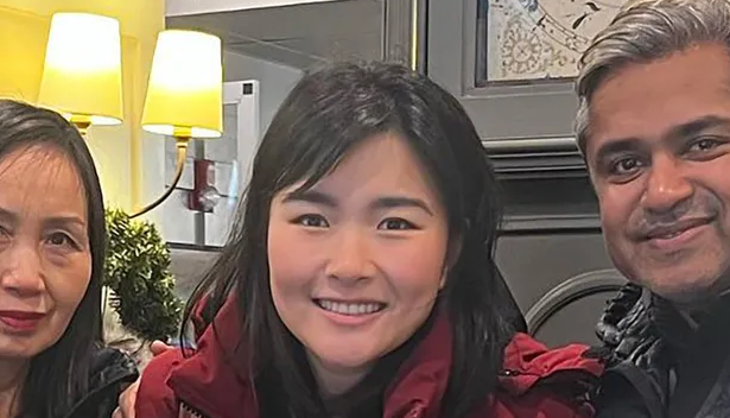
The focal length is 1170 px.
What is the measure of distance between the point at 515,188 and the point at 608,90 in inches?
20.8

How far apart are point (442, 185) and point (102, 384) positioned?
542 mm

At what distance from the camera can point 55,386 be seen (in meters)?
1.42

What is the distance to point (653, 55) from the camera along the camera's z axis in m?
1.09

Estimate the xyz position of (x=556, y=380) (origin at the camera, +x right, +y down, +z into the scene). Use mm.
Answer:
(198, 177, 1209)

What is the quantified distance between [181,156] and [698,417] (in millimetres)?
1922

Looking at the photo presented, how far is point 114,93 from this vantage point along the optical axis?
2.62 m

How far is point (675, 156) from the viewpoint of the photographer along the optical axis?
1.08 m

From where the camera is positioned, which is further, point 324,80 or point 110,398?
point 110,398

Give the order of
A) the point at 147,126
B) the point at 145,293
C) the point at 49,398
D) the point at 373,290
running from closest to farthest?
the point at 373,290
the point at 49,398
the point at 145,293
the point at 147,126

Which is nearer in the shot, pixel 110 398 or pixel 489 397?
pixel 489 397

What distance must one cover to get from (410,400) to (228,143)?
300cm

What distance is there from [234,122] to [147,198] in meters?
0.89

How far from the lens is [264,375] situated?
1219 mm

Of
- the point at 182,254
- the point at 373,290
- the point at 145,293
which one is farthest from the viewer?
the point at 182,254

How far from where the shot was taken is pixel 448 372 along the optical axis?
1163mm

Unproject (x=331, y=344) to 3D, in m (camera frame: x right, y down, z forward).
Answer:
(-0.03, 0.13, 1.13)

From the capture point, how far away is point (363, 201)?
113 centimetres

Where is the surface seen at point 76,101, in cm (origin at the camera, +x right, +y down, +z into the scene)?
(-63, -23, 255)

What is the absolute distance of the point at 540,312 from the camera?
1.65 meters

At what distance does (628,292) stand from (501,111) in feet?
1.23

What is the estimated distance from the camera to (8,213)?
1317 mm

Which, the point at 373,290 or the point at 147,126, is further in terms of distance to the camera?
the point at 147,126
